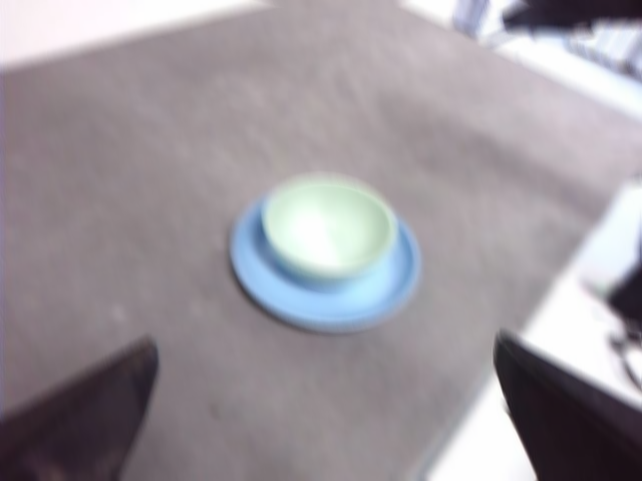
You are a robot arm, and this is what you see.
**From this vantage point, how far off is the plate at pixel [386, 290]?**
Its depth is about 47.9 centimetres.

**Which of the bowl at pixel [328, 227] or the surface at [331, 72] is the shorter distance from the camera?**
The bowl at pixel [328, 227] is in front.

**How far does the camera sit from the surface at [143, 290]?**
Depth: 45.1 centimetres.

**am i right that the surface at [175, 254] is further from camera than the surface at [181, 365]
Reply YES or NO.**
YES

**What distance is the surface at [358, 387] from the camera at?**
Around 41.3 centimetres.

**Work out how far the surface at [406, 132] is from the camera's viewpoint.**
71.6 centimetres from the camera.

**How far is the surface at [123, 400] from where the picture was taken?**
The surface at [123, 400] sits about 10.4 centimetres away.

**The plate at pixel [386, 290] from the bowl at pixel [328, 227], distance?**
My estimate is 10.2 centimetres.

